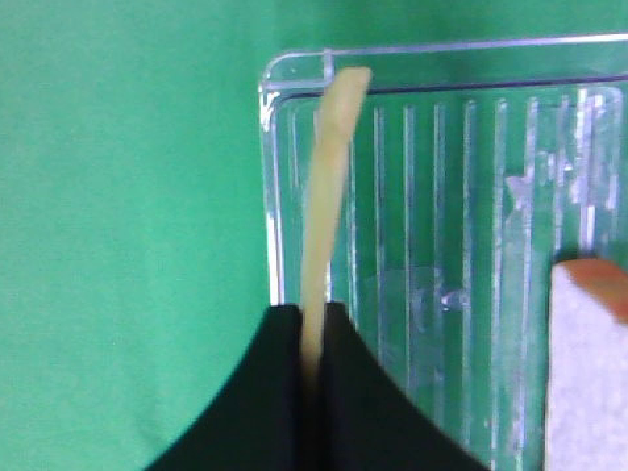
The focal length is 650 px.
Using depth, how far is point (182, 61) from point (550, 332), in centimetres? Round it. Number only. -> 17
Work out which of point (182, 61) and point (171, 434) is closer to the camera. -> point (182, 61)
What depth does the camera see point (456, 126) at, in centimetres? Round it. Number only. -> 24
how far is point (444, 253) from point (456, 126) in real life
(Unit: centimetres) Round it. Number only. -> 5
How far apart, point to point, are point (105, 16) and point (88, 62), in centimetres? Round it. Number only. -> 2
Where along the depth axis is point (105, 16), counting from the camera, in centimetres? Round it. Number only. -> 22
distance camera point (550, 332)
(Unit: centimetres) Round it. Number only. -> 26
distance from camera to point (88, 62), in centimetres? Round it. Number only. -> 23
